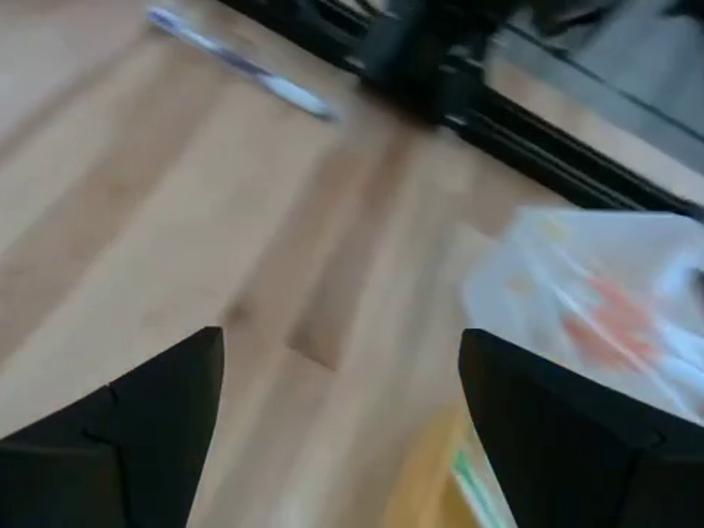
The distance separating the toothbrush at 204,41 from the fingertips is 40 centimetres.
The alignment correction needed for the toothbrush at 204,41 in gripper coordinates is 10 centimetres left and 9 centimetres up.
